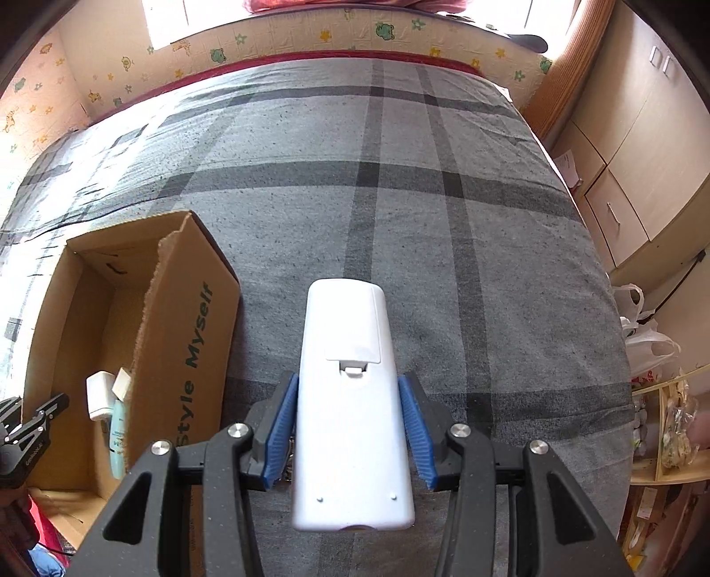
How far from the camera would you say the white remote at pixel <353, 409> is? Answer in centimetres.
10.0

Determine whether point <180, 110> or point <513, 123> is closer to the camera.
point <513, 123>

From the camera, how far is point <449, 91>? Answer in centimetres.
45.5

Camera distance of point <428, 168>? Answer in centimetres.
34.0

